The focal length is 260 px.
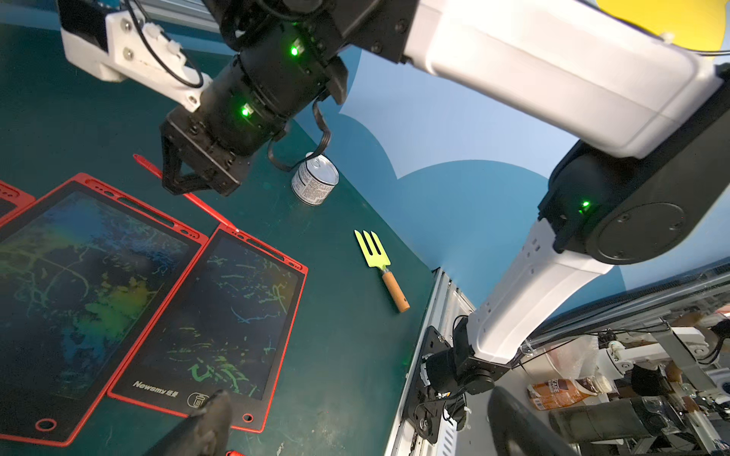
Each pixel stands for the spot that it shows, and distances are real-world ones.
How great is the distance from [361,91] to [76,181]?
49.1 centimetres

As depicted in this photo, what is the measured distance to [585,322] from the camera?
1.948ft

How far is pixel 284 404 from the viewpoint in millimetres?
298

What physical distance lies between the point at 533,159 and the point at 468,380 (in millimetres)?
418

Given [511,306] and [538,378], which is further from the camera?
[538,378]

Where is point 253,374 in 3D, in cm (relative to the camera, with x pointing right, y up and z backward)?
(-12.2, -13.5, -29.2)

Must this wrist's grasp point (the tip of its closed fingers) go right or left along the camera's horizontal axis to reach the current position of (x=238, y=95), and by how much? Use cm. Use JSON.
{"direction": "left", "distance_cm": 9.0}

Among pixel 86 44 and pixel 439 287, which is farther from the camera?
pixel 439 287

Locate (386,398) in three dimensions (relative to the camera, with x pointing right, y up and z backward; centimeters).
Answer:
(3.9, -21.3, -38.7)

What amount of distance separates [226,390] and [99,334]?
4.86 inches

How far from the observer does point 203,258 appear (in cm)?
32.1

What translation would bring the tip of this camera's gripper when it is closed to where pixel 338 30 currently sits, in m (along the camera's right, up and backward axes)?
(-0.013, 0.174, -0.060)

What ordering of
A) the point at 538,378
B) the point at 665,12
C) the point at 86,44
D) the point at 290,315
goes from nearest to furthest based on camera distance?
the point at 86,44 → the point at 290,315 → the point at 665,12 → the point at 538,378

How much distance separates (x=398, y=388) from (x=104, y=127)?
53.3 cm

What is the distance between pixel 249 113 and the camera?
7.54 inches

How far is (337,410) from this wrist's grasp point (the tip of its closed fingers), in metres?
0.281

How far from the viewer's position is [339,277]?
44.7 cm

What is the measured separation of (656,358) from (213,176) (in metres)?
1.498

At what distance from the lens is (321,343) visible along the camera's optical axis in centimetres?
36.5

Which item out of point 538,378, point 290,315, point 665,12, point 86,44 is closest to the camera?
point 86,44

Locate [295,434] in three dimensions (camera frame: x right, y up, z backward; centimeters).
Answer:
(-7.4, -19.8, -29.0)

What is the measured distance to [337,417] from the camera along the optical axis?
328mm

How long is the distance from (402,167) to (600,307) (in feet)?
1.774

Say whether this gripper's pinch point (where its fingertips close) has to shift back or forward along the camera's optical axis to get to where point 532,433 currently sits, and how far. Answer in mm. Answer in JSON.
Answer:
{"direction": "back", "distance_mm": 24}

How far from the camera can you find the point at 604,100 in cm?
16.2

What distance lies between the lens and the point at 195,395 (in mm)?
251
